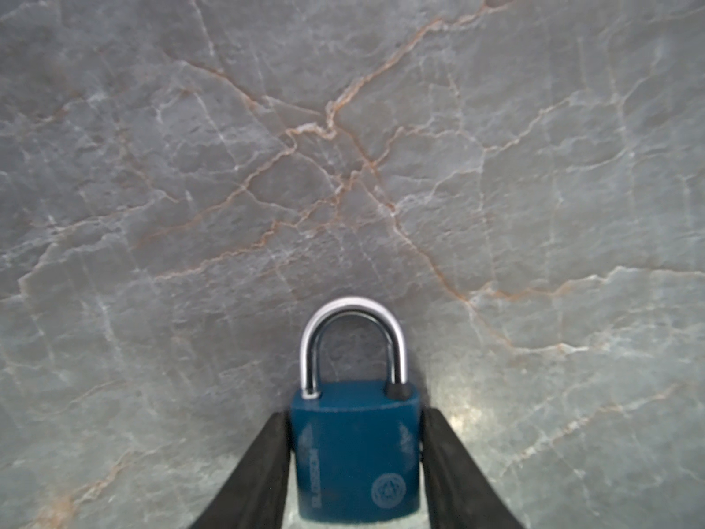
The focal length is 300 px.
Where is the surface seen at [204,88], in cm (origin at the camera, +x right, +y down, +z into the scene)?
(-4.3, -4.7, 8.5)

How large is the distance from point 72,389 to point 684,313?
0.20m

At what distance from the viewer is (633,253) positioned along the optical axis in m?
0.09

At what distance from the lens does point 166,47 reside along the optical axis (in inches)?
3.28

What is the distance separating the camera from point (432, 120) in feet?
0.28

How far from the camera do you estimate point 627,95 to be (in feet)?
0.28

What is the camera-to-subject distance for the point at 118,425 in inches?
3.89

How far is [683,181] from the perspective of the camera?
9.0 centimetres

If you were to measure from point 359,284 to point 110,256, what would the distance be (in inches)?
3.04

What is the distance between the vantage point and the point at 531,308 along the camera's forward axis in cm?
9.5

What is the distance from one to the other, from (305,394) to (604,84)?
0.397 feet

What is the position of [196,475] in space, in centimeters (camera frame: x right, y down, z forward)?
(-5.3, 6.7, 10.1)

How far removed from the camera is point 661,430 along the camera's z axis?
101 millimetres

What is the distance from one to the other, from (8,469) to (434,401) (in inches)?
5.70

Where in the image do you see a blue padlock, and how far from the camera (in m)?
(355, 453), 0.084 m
